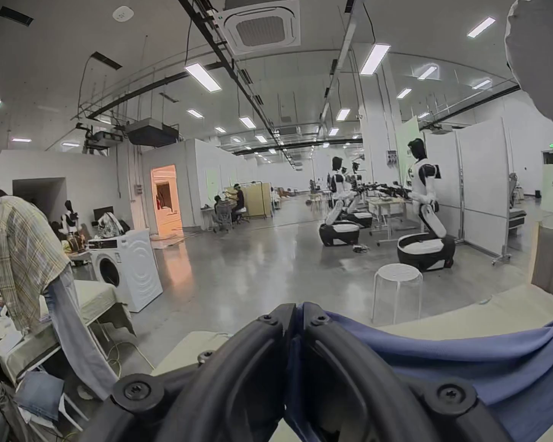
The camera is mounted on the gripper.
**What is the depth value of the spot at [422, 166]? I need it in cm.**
about 197 centimeters

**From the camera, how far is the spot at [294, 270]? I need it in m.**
about 3.00 meters

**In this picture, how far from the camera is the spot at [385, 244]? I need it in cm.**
about 340 centimeters

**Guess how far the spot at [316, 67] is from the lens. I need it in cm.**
about 576 centimeters

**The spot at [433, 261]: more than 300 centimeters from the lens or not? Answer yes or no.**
no

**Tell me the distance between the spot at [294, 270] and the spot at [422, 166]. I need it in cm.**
about 215 centimeters

